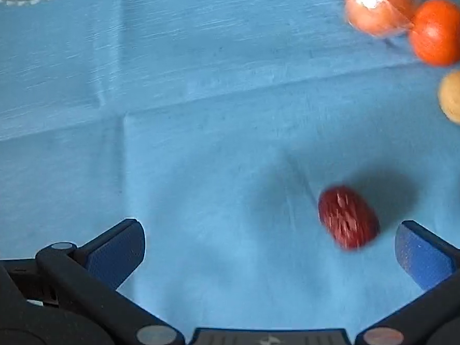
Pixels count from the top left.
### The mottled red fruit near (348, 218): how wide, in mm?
21mm

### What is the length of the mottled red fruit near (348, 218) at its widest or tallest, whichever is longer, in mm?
31mm

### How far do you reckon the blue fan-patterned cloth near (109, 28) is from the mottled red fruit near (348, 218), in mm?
186mm

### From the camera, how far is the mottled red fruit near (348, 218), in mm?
165mm

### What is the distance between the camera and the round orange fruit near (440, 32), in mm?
184mm

